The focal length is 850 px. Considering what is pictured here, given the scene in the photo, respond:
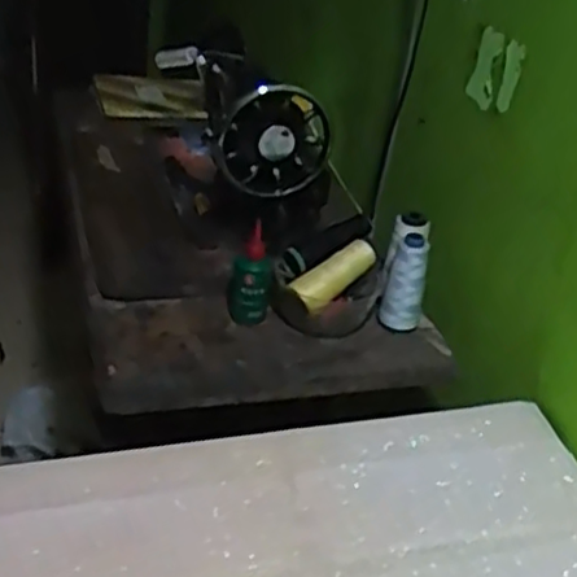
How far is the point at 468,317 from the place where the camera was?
0.953m

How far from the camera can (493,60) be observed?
86.7 cm

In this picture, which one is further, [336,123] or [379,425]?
[336,123]

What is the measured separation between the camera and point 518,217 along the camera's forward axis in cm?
89.3

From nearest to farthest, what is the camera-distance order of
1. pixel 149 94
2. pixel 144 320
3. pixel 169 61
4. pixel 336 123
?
pixel 144 320 → pixel 169 61 → pixel 336 123 → pixel 149 94

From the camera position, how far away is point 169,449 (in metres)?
0.756

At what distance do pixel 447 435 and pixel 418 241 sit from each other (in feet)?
0.710

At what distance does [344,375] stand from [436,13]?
41.2cm

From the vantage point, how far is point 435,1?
93.1 centimetres

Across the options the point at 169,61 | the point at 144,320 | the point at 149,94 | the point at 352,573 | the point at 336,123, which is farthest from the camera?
the point at 149,94

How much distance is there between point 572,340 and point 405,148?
0.347 m

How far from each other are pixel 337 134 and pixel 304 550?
2.356 ft

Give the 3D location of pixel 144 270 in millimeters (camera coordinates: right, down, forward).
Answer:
(-159, -20, 942)

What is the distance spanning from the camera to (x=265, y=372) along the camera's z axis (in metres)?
0.891

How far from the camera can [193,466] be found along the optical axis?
74.0 cm

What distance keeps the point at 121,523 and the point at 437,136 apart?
577mm

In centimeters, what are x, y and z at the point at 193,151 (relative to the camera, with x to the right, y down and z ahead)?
(-13.5, -19.6, 120.7)

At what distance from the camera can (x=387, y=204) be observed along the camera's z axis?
1091 millimetres

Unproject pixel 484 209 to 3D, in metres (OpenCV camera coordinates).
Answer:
(0.218, -0.088, 0.944)

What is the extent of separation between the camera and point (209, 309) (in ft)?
3.152

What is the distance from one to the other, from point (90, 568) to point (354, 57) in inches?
31.69

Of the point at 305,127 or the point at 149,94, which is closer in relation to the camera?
the point at 305,127
